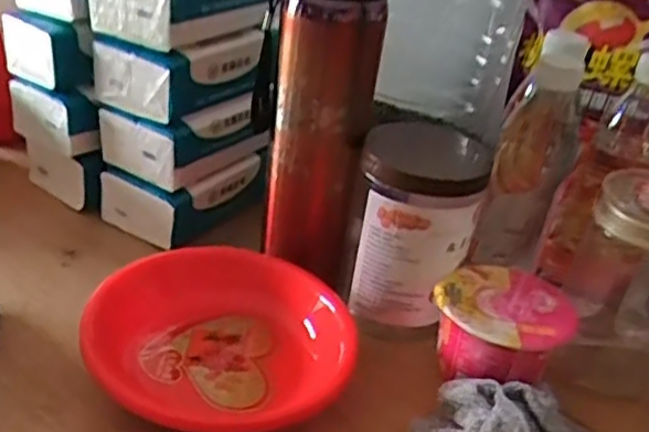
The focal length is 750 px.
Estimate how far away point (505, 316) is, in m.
0.533
